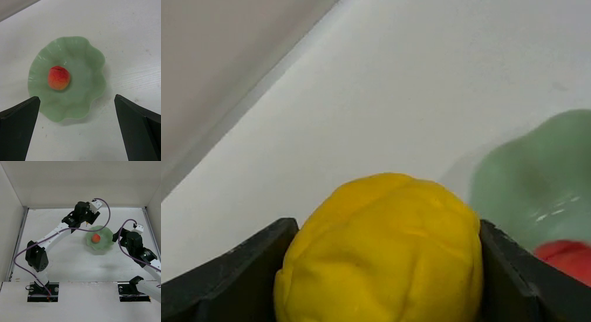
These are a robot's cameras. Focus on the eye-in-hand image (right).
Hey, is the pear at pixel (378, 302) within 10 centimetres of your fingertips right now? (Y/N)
Y.

